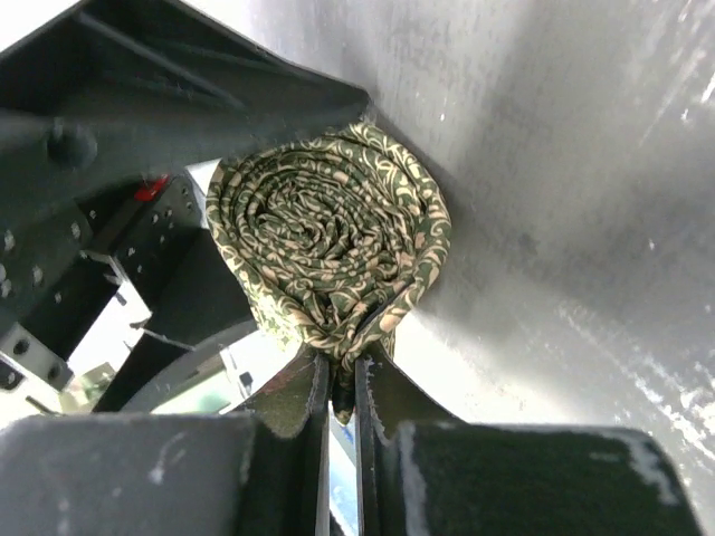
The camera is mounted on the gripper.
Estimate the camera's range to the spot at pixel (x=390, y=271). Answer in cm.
13 cm

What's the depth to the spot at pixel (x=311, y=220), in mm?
142 mm

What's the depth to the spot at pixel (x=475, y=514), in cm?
3 cm

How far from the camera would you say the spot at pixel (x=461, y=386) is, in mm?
169 mm

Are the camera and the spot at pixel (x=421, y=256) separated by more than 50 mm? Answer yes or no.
yes

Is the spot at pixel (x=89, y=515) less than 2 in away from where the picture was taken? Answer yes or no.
yes

